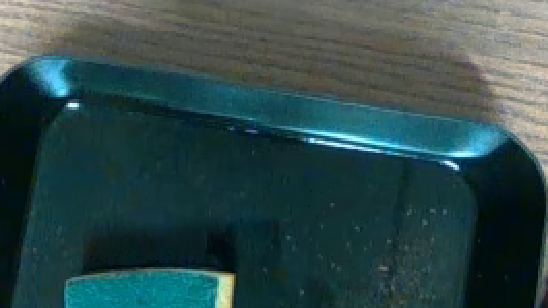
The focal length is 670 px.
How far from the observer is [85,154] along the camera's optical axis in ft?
0.833

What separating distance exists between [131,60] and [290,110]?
6.9cm

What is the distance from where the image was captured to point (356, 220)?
0.257 meters

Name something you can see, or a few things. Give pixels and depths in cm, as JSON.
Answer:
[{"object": "rectangular tray", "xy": [255, 112], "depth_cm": 24.9}]

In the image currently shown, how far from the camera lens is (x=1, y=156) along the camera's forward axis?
9.04 inches

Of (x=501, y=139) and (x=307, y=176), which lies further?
(x=307, y=176)

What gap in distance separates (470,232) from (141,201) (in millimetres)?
124

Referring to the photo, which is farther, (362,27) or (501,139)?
(362,27)

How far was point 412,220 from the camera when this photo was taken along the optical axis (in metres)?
0.258

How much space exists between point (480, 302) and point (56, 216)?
16.0 cm

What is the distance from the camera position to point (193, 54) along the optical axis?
26.6cm

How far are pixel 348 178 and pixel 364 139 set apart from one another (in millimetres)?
16

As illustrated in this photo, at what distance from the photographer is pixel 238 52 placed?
267mm

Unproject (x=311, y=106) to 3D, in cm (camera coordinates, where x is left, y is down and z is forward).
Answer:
(-1.2, -1.6, 23.6)

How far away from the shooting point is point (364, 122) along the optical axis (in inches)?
9.62

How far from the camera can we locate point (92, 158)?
0.833 ft

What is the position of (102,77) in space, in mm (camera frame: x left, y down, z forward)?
(63, -28, 240)
